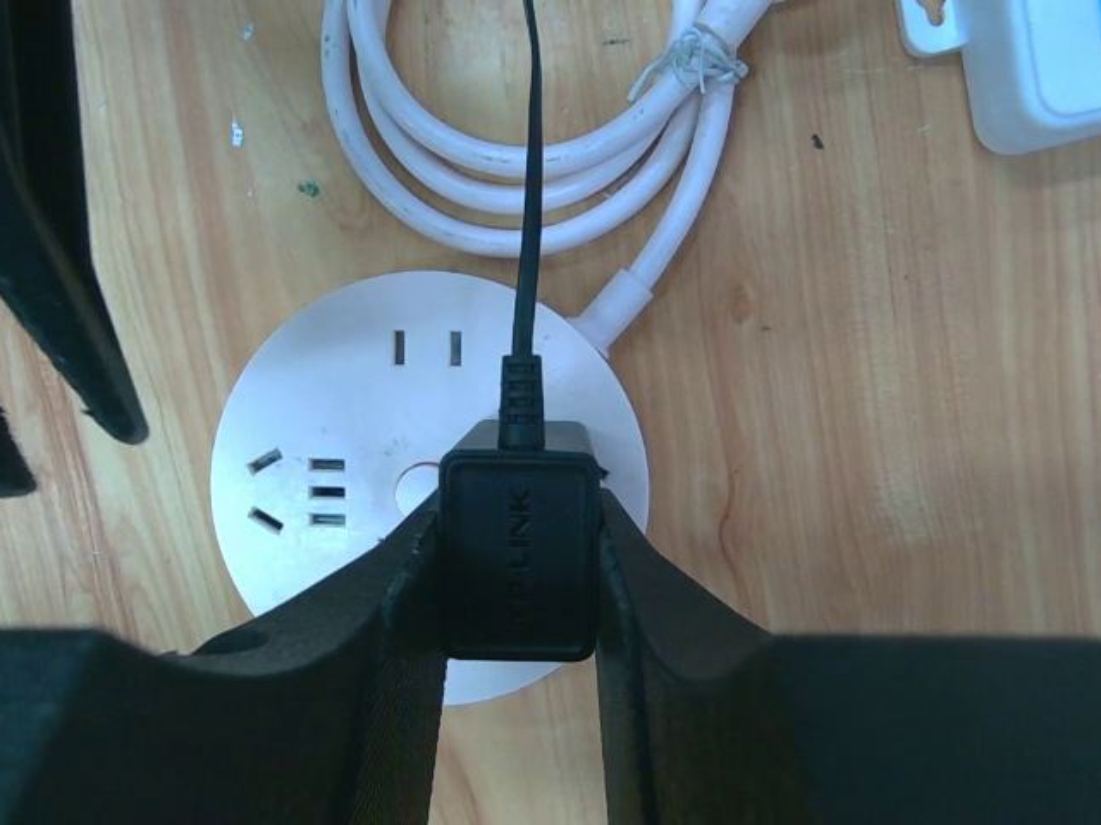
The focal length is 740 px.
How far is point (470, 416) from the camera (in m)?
0.17
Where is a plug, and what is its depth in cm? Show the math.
Pixel: (516, 494)
Endpoints: (519, 451), (519, 660)
Size in pixels = 660 - 451 = 209 px
Physical size: about 3.4 cm
Depth = focal length * physical size / size in pixels = 740 * 3.4 / 209 = 12.0 cm
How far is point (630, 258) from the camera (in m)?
0.19
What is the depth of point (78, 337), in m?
0.09
